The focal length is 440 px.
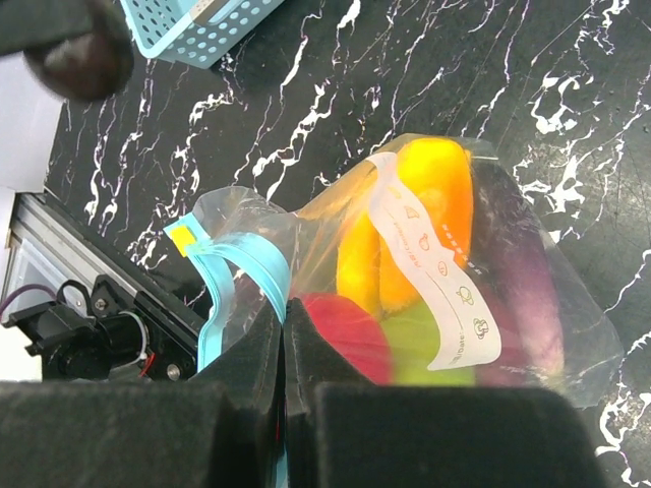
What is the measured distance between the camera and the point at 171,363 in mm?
510

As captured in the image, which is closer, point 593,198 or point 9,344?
point 593,198

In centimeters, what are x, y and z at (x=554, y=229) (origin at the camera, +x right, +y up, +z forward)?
(16.5, 1.1, 33.2)

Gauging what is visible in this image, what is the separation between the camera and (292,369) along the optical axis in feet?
0.283

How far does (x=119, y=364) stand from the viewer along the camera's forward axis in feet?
1.606

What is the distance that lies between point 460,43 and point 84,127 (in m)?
0.482

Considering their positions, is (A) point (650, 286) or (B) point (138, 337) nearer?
(A) point (650, 286)

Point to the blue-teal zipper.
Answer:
(248, 264)

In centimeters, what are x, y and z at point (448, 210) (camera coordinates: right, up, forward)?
(7.2, 2.0, 27.0)

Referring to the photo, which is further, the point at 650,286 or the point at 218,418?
the point at 650,286

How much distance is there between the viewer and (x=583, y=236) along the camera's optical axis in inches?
12.79

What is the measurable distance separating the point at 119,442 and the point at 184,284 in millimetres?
495

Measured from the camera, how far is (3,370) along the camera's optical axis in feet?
1.206

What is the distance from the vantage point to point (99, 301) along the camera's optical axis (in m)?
0.565

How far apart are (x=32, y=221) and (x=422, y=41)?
0.613m

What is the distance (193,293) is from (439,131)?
1.026ft

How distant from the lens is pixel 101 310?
1.845 ft

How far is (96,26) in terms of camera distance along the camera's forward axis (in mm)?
231
